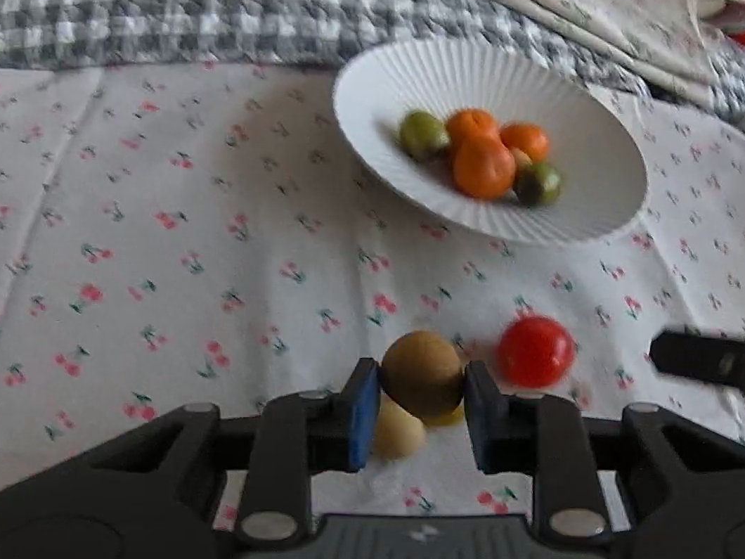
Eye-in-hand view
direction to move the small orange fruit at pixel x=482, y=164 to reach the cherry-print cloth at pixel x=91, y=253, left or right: left
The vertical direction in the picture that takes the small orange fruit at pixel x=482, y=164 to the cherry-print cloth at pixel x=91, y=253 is down.
